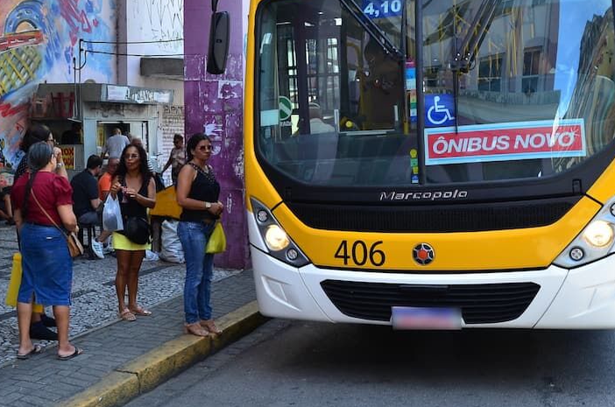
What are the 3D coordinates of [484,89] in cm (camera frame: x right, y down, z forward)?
(116, -75, 541)

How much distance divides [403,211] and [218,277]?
4526 millimetres

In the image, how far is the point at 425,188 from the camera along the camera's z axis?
5376 millimetres

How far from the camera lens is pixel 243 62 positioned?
998 cm

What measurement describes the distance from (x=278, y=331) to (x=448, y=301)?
2.56m

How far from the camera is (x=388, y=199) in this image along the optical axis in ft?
17.8

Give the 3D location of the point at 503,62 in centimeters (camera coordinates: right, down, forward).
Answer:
(128, -93, 540)

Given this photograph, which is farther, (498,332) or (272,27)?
(498,332)

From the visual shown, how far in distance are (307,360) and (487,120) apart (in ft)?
7.87

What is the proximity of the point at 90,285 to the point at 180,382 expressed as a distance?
3.19m

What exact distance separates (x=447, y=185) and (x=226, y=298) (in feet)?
11.8

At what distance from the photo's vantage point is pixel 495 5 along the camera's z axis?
545 centimetres

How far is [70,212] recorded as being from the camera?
5843mm

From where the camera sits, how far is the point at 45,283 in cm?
583

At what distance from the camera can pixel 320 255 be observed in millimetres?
5620

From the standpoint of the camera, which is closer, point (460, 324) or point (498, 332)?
point (460, 324)

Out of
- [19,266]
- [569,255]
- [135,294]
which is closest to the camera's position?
[569,255]

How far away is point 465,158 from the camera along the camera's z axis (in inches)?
211

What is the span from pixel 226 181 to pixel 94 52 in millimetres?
8362

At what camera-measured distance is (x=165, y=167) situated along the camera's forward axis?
15768mm

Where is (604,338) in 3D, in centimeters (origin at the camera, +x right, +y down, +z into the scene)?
(246, 111, 696)

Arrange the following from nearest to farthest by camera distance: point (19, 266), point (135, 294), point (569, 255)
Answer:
point (569, 255) → point (19, 266) → point (135, 294)

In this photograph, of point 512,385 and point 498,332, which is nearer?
point 512,385
